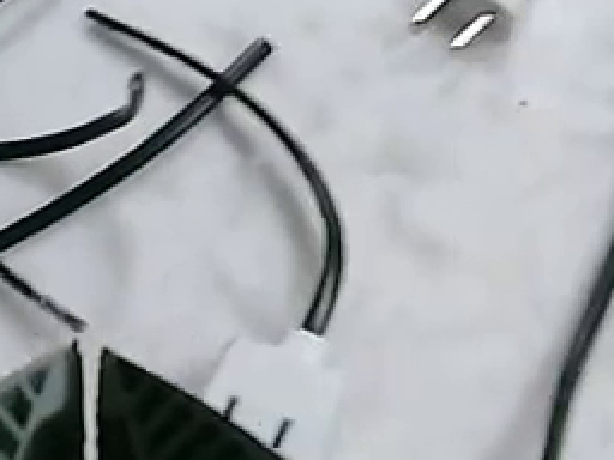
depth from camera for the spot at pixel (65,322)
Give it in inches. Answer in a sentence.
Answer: It's roughly 10.3 inches from the lens.
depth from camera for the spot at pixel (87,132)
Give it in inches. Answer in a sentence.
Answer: It's roughly 10.4 inches from the lens.
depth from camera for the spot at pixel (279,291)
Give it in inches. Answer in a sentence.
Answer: It's roughly 10.3 inches from the lens.
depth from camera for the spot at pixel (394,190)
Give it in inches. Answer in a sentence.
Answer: It's roughly 10.7 inches from the lens.
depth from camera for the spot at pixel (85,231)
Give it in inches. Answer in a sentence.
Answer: It's roughly 10.8 inches from the lens.
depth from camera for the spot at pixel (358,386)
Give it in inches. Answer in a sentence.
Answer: It's roughly 9.8 inches from the lens.
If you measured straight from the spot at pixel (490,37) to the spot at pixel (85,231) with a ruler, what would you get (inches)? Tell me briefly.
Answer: 4.6 inches or so.
